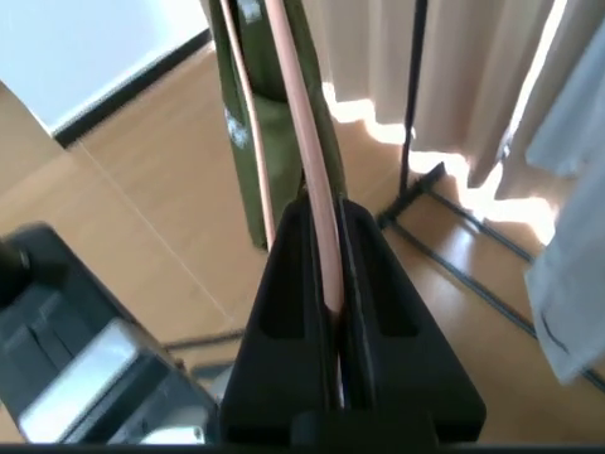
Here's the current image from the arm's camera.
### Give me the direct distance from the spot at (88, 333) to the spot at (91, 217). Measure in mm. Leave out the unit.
1203

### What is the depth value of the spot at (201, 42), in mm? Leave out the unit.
1761

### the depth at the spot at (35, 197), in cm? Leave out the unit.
158.7

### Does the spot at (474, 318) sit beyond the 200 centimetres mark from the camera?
Nope.

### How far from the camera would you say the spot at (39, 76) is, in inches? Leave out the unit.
60.8

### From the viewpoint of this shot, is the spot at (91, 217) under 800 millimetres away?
Nope.

